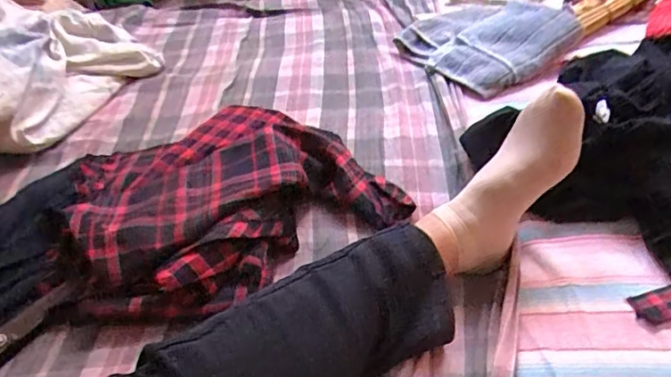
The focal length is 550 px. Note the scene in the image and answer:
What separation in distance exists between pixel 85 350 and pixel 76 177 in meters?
0.222

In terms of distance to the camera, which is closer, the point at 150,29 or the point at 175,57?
the point at 175,57

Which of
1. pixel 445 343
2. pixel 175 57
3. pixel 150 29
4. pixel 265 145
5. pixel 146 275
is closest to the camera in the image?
pixel 445 343

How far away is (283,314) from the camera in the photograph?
1.496 ft

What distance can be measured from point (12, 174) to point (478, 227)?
24.22 inches

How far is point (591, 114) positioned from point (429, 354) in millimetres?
312

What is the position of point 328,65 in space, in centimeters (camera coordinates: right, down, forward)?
(-1.2, -19.8, 89.1)

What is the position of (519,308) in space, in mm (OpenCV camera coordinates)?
(176, 115, 519)

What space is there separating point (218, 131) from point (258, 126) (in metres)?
0.054

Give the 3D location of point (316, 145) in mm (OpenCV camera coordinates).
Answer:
(-22, -51, 651)

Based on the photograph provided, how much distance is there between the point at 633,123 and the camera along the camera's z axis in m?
0.566

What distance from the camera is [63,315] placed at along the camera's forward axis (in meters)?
0.546

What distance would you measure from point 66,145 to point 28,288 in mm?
262

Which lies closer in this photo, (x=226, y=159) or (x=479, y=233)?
(x=479, y=233)

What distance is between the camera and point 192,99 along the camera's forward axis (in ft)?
2.703

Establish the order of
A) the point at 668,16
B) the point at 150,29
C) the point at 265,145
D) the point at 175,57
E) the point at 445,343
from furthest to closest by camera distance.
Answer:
the point at 150,29
the point at 175,57
the point at 668,16
the point at 265,145
the point at 445,343

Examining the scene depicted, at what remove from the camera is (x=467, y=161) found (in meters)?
0.665

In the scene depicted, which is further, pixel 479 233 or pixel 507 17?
pixel 507 17

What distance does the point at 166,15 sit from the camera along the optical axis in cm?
106.8

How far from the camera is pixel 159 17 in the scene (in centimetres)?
107.6

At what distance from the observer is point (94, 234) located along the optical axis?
55.4 centimetres

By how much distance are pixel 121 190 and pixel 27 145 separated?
0.194m

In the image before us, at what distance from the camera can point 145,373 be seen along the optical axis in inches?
15.86
